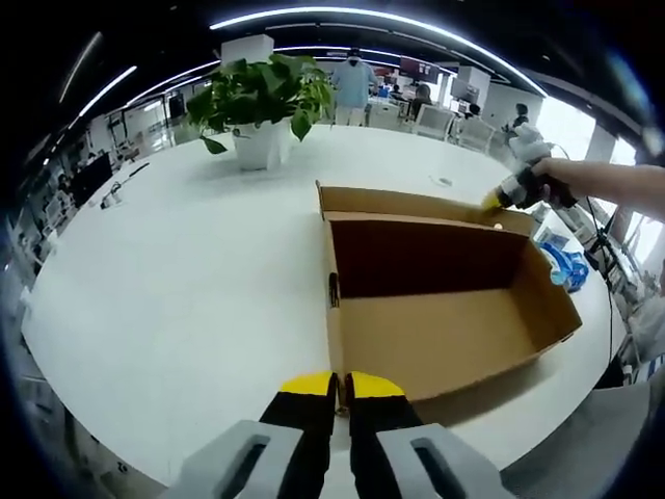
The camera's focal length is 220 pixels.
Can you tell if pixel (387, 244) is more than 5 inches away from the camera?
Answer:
Yes
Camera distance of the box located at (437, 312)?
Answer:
Looks like 23.9 centimetres.
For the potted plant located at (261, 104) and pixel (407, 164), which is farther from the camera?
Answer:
Pixel (407, 164) lies farther out.
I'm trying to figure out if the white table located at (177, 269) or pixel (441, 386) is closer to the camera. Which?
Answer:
The closer one is pixel (441, 386).
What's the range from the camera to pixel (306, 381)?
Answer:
The camera is 9.2 centimetres from pixel (306, 381).
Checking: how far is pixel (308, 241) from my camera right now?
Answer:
The camera is 30.8 centimetres from pixel (308, 241).
